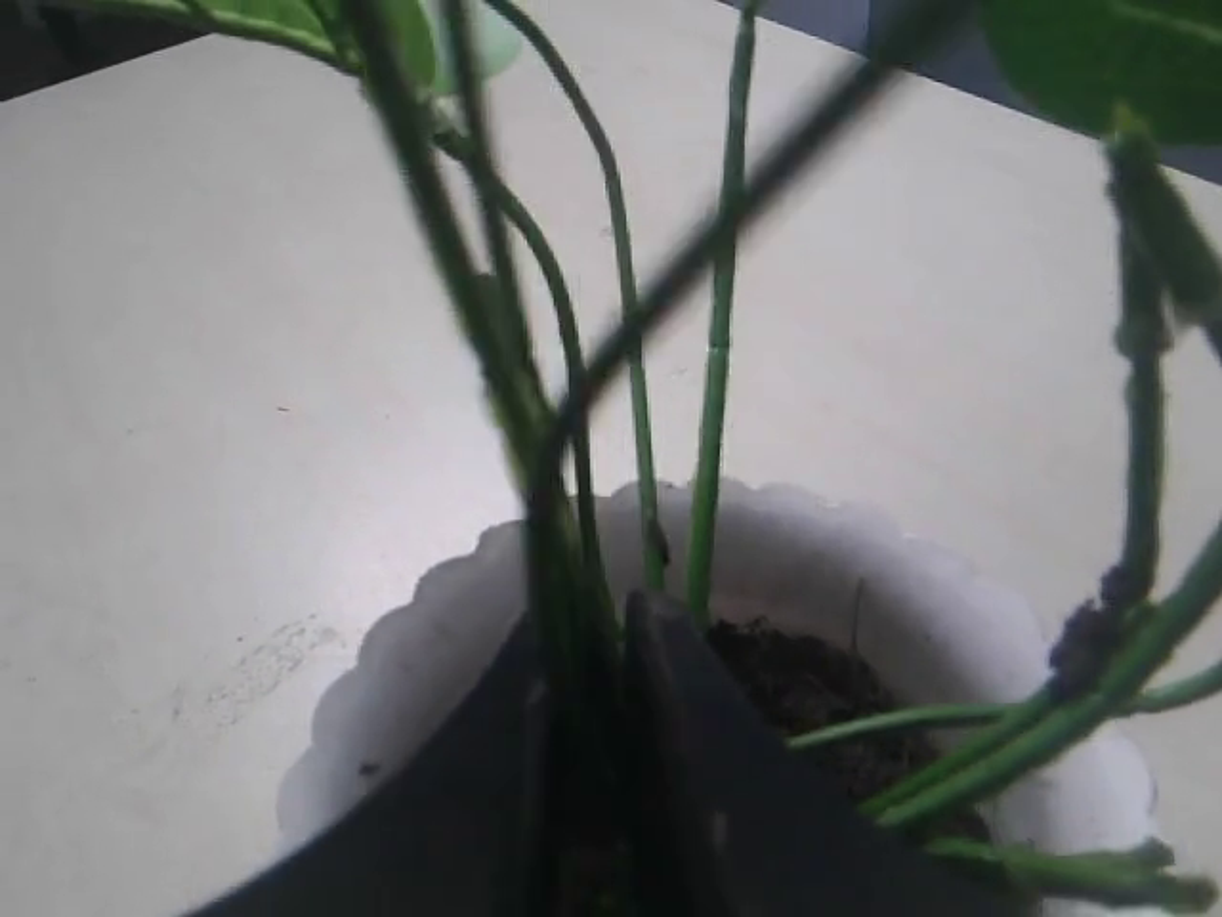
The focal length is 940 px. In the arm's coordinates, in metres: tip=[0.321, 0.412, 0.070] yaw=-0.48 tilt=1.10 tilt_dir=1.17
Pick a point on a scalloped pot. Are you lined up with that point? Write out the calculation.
Scalloped pot: at (808, 564)
Where the gripper would land, going straight down: (662, 888)
Offset right in the picture: about 0.030 m
Offset up in the picture: about 0.027 m
Picture right, in the arm's axes = (cos(yaw), sin(yaw)) = (cos(-0.48), sin(-0.48)) = (0.887, -0.462)
Picture up, in the arm's axes = (-sin(yaw), cos(yaw)) = (0.462, 0.887)
Move = offset right * picture right + offset up * picture up = 0.030 * (0.887, -0.462) + 0.027 * (0.462, 0.887) = (0.039, 0.010) m
Goal = tip + move = (0.321, 0.412) + (0.039, 0.010) = (0.360, 0.422) m
Length of the move = sqrt(0.039^2 + 0.010^2) = 0.040 m
Lined up (within 0.02 m)? 0.040 >= 0.02, so no
